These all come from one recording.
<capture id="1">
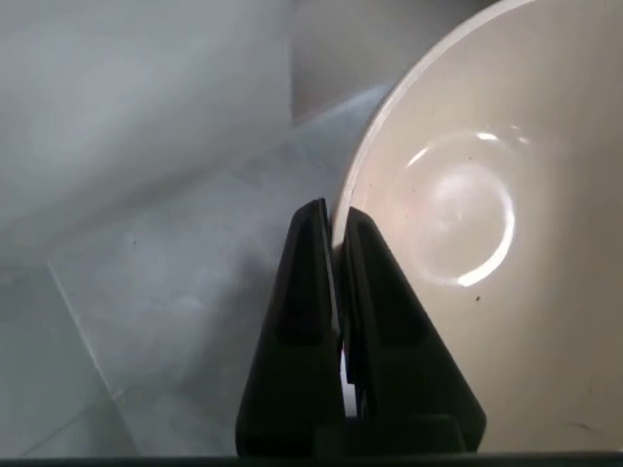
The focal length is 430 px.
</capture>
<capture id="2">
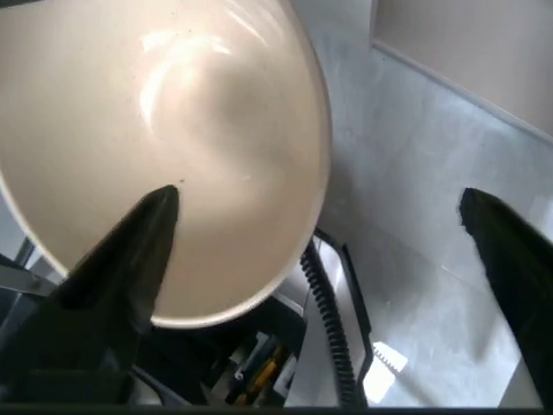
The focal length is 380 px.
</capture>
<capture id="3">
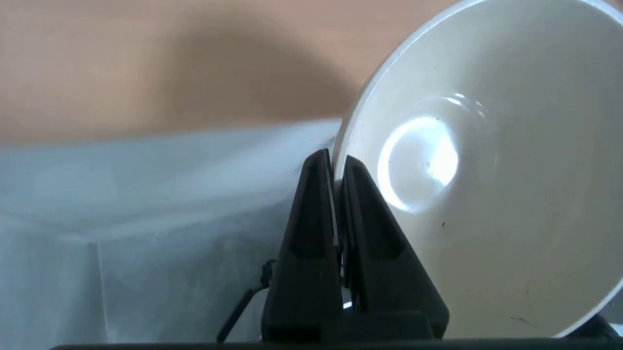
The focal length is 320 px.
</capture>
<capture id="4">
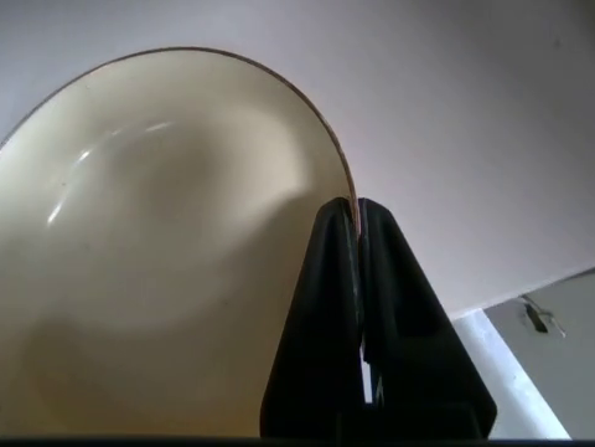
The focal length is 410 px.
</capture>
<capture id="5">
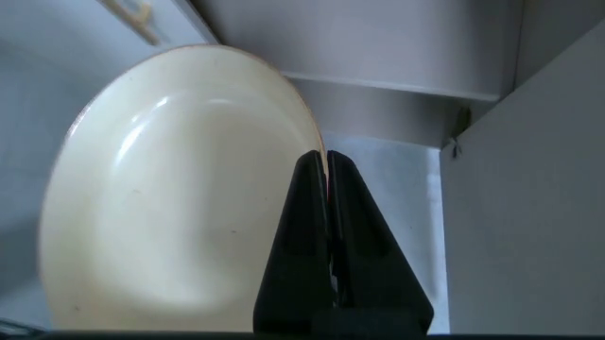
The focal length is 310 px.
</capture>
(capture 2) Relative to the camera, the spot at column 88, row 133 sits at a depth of 0.21 m.
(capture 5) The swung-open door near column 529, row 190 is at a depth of 0.34 m.
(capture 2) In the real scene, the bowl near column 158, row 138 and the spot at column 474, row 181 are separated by 0.61 m, point to point.
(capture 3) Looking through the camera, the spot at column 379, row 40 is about 0.26 m away.
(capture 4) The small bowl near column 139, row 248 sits 0.18 m from the camera.
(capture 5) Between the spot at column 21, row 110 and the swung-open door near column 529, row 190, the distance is 0.86 m.
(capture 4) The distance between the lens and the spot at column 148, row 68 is 0.17 m.
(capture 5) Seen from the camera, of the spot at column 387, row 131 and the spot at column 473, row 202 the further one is the spot at column 387, row 131.
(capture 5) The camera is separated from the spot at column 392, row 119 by 0.72 m.
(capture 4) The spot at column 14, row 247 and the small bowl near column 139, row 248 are 0.05 m apart.
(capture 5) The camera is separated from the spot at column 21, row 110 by 0.61 m.
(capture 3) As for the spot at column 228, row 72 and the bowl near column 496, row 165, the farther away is the spot at column 228, row 72.
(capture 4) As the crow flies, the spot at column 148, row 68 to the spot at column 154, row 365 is 0.12 m.
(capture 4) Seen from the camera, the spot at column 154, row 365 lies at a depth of 0.17 m.
